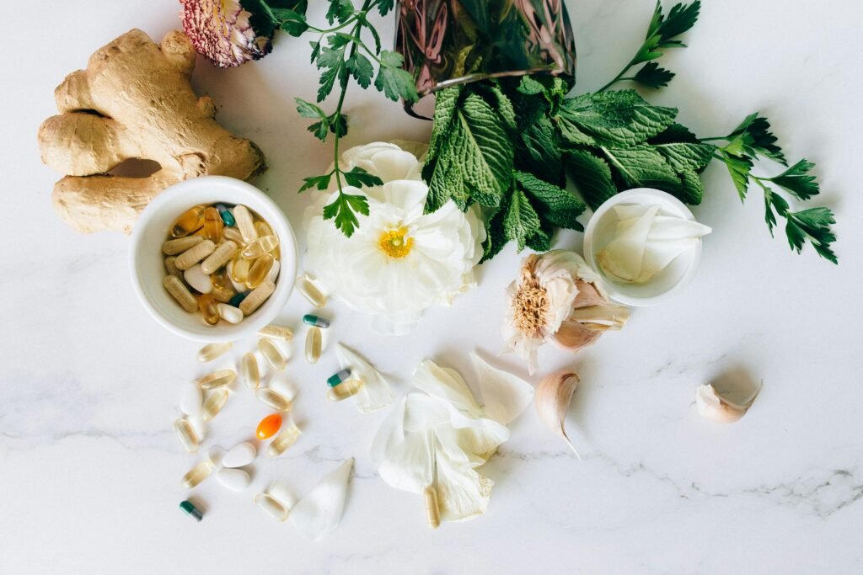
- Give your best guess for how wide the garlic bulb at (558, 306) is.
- ~62 millimeters
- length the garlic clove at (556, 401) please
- ~59 millimeters
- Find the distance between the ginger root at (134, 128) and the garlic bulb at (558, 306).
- ~271 millimeters
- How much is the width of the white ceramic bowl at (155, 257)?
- ~97 millimeters
